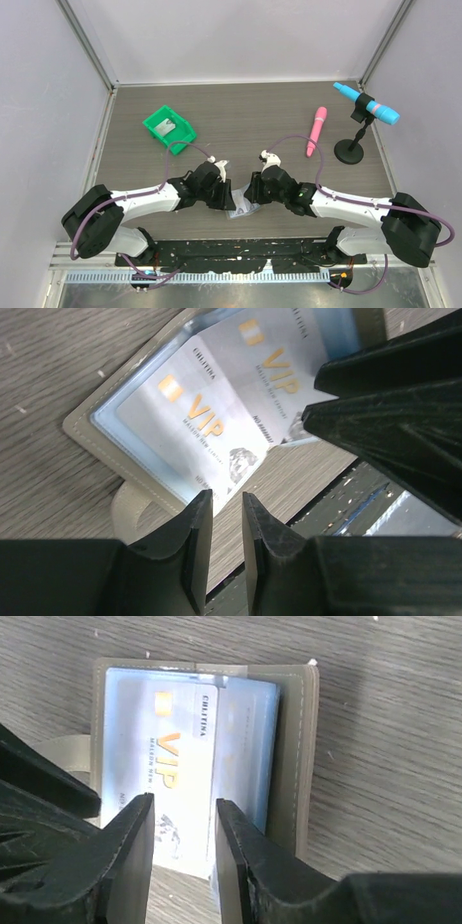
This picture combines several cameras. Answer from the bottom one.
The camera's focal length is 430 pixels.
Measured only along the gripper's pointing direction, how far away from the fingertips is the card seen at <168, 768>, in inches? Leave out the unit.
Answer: 1.7
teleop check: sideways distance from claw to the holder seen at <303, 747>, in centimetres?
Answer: 5.1 to the right
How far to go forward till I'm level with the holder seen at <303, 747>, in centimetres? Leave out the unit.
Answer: 3.7
